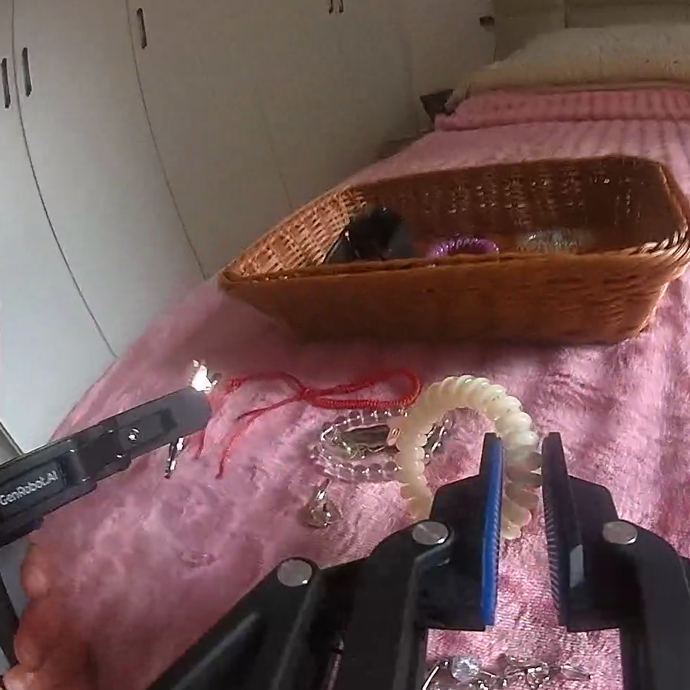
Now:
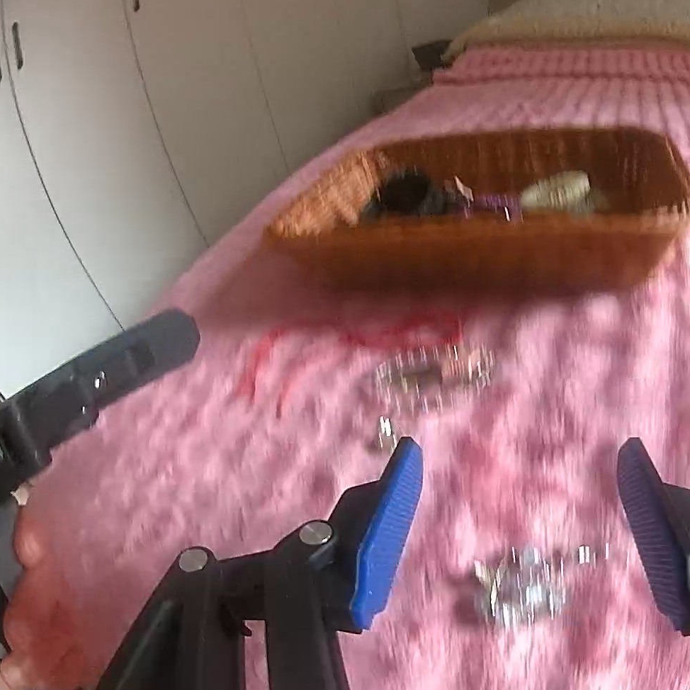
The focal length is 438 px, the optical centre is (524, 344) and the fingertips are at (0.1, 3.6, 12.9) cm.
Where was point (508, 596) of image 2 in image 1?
out of view
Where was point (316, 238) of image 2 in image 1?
[277, 280]
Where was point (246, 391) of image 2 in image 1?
[194, 443]
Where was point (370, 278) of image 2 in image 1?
[328, 325]
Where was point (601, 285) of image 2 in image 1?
[581, 333]
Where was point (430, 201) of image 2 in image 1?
[399, 241]
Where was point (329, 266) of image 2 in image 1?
[286, 311]
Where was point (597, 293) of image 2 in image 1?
[577, 343]
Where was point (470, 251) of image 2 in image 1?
[431, 294]
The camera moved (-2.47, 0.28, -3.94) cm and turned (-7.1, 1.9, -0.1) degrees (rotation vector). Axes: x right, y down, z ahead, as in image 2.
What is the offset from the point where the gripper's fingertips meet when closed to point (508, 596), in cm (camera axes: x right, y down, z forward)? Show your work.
Same point in image 1: out of view, so can't triangulate
Depth by eye ≈ 14.9 cm
Right of the camera ≈ -0.6 cm
Down from the camera ≈ 9.7 cm
From the fingertips = (right, down, depth) − fingertips = (-0.6, 9.7, 14.9) − (0.1, 3.6, 12.9) = (-0.7, 6.1, 2.0) cm
Is that point where the fingertips would close? no
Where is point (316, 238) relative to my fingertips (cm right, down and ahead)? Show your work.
Same point in image 1: (277, 280)
Lens distortion: too large to triangulate
Depth by eye ≈ 24.4 cm
Right of the camera ≈ -12.9 cm
Down from the camera ≈ -6.6 cm
From the fingertips = (right, down, depth) − fingertips = (-12.9, -6.6, 24.4) − (0.1, 3.6, 12.9) = (-13.0, -10.2, 11.5) cm
Is that point where the fingertips would close? no
